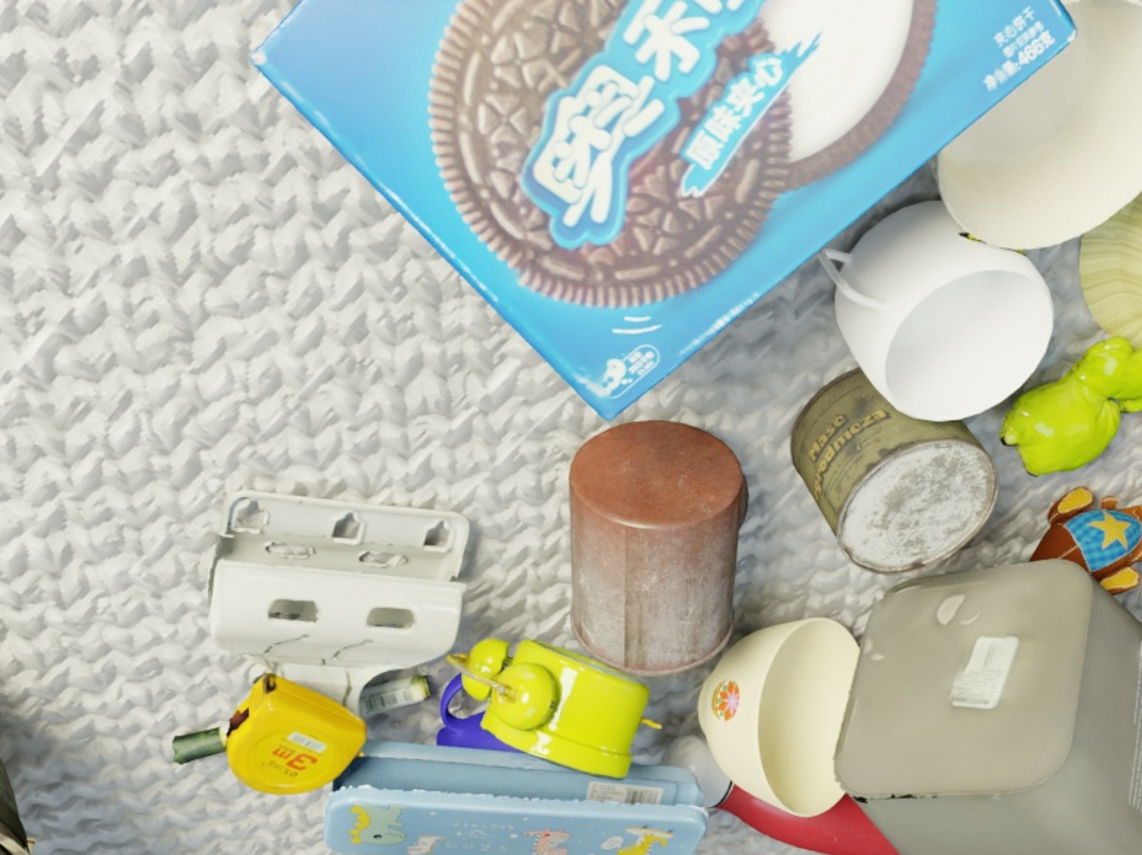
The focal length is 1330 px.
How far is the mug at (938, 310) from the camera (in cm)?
64.9
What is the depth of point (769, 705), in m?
0.781
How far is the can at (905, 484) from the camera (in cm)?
71.4
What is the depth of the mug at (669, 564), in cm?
70.5
